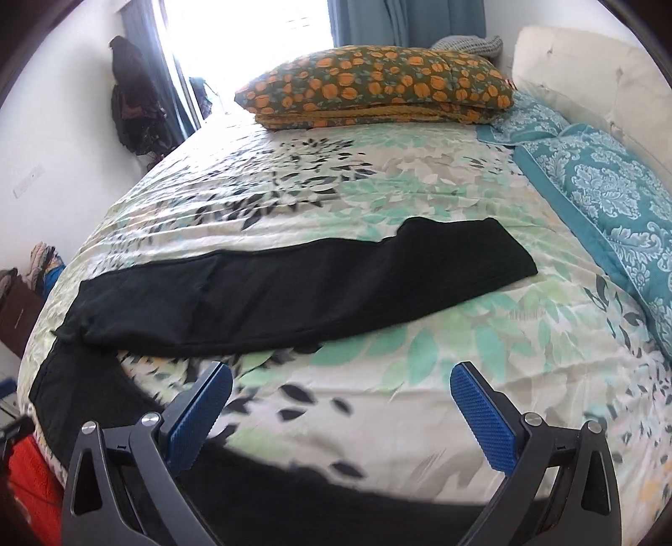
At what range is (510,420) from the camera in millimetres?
65

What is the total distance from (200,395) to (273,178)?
0.581 m

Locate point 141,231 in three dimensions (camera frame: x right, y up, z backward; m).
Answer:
(-0.508, 0.148, -0.507)

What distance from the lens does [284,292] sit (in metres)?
0.320

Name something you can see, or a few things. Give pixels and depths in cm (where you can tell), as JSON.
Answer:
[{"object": "bright window", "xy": [252, 43]}, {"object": "white headboard", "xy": [589, 72]}, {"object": "folded yellow blanket", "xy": [377, 116], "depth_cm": 74.8}]

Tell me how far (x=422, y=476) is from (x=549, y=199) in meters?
0.567

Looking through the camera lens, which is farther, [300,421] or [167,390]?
[167,390]

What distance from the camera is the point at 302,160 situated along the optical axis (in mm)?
615

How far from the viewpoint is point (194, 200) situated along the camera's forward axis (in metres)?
0.550

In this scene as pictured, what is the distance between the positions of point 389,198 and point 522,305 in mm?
297

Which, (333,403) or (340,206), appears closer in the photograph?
(333,403)

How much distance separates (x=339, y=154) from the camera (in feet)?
2.009

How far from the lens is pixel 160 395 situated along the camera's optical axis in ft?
0.773

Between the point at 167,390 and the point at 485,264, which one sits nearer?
the point at 167,390

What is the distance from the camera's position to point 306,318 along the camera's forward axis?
0.290 metres

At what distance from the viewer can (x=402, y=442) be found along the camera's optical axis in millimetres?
190

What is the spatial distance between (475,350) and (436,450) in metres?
0.110

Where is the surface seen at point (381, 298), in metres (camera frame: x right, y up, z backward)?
(0.048, -0.011, -0.294)
